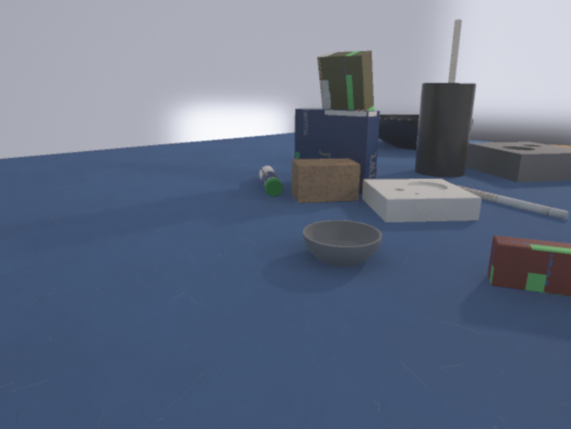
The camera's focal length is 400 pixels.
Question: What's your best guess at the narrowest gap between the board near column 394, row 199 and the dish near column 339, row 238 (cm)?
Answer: 5.9 cm

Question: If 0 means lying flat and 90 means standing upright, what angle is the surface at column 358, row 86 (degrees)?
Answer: 75 deg

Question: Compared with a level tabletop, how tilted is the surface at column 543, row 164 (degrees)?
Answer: 90 deg

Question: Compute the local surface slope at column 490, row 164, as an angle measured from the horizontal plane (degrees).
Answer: 90 deg

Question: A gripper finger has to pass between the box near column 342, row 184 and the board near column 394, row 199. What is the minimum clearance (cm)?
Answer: 0.6 cm

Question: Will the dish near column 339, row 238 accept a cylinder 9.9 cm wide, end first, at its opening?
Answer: no

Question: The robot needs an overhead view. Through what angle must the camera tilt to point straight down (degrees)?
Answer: 73 deg

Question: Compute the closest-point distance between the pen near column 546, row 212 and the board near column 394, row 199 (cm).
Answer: 3.1 cm

